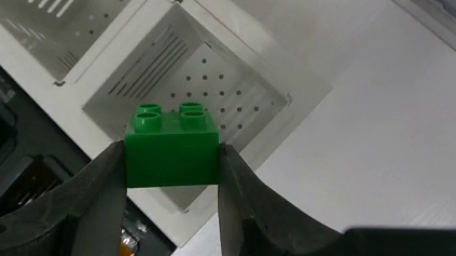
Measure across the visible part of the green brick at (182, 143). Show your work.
Actual size ≈ 3.2 cm
Edges: (124, 146), (219, 142)
Size in pixels = √((219 - 124)² + (146 - 142)²) = 95 px
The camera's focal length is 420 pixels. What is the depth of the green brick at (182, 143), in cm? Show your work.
Depth = focal length · actual size / size in pixels = 420 · 3.2 / 95 = 14.1 cm
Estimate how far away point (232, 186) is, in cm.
10.7
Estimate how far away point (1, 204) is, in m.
0.232
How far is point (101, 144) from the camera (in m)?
0.215
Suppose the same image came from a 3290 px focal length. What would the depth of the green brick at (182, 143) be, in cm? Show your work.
Depth = focal length · actual size / size in pixels = 3290 · 3.2 / 95 = 110.8 cm
